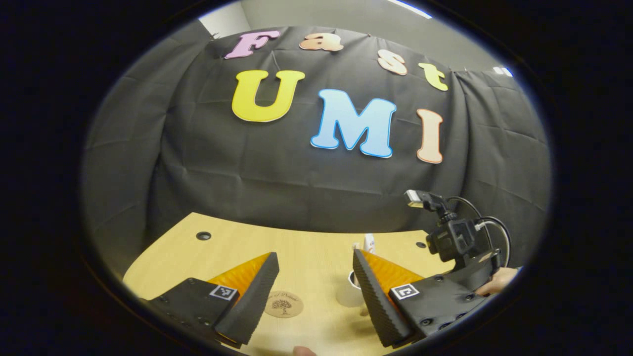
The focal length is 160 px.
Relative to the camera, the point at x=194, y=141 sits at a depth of 658 millimetres.
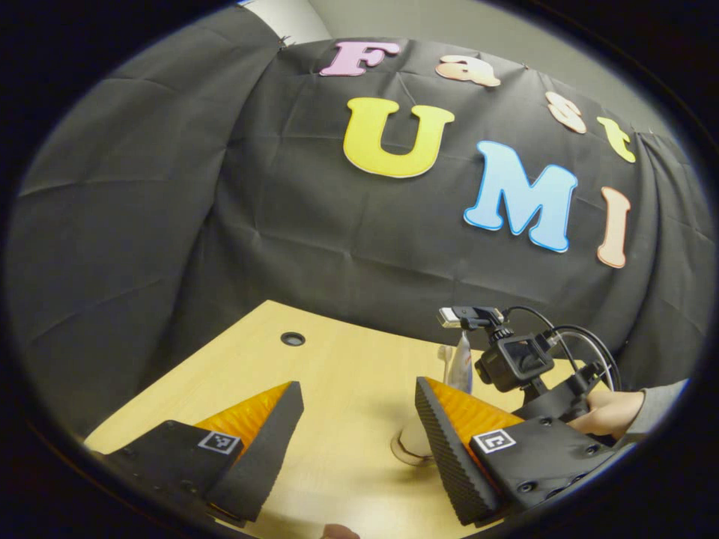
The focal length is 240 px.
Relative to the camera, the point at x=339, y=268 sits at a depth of 809 millimetres.
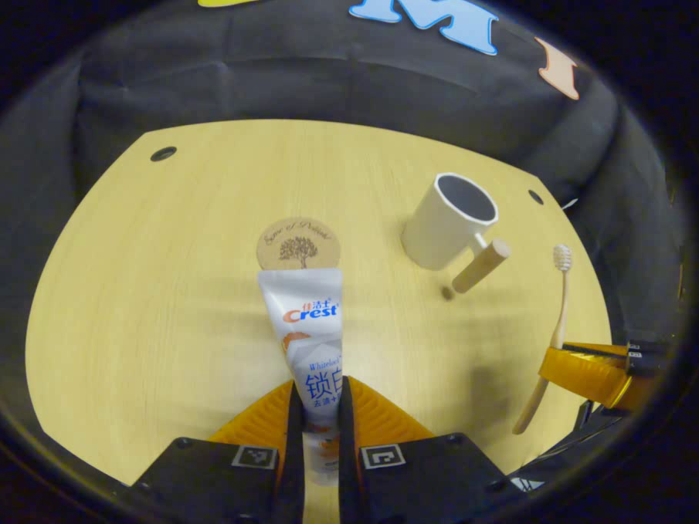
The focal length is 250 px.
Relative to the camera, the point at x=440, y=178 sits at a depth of 253 millimetres.
